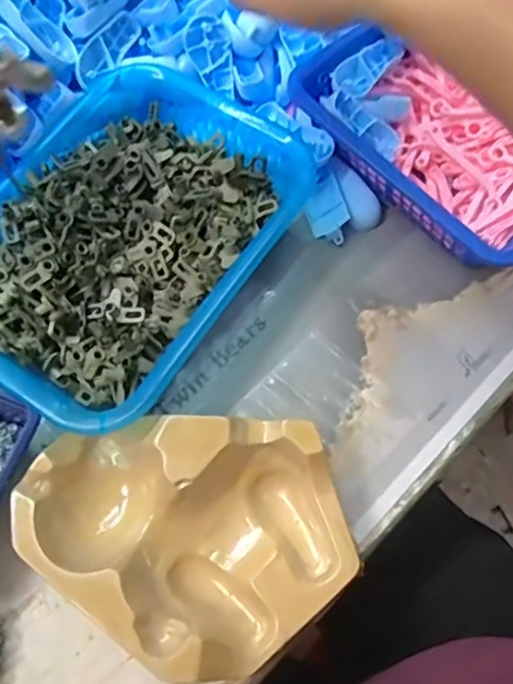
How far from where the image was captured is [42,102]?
16.64 inches

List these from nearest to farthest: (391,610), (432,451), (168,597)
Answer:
(168,597) < (432,451) < (391,610)

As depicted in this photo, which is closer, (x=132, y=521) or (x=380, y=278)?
(x=132, y=521)

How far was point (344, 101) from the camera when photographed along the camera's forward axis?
1.393 feet

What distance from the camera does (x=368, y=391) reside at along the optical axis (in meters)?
0.397

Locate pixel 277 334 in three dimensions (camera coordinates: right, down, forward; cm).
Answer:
(1.5, -0.5, 41.4)

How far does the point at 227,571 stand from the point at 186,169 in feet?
0.886

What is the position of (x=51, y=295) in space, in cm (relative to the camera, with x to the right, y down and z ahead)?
(-13.5, -3.0, 36.5)

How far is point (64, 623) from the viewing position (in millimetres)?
336

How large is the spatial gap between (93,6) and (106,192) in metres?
0.139

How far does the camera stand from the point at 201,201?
39.0cm

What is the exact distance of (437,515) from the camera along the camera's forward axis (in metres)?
0.451

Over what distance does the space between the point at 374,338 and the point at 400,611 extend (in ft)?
0.688

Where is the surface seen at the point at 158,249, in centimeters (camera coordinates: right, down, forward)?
(-6.8, -6.4, 39.3)

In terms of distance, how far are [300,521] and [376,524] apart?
58 mm

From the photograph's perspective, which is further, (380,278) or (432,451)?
(380,278)

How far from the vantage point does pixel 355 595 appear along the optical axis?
432 millimetres

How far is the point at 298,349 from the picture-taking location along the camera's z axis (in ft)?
1.347

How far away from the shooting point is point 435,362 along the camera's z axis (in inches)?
16.02

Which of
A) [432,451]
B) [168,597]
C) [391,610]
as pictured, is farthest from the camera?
[391,610]

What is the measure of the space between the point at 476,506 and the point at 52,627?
0.901m

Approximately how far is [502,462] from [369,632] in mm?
750

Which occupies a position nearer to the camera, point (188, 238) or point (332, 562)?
point (332, 562)
